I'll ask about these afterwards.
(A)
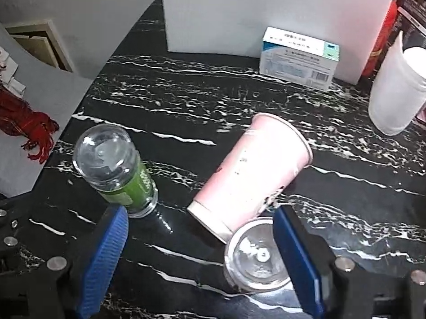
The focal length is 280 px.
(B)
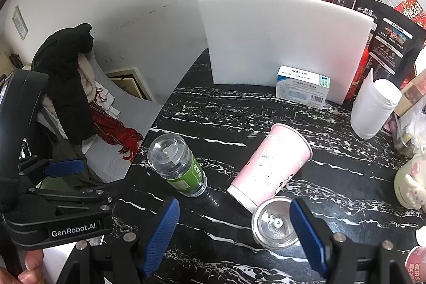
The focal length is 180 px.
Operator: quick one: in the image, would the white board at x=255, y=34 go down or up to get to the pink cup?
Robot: down
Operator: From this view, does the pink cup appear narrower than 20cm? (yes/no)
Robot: yes
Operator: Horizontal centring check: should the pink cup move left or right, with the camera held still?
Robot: left
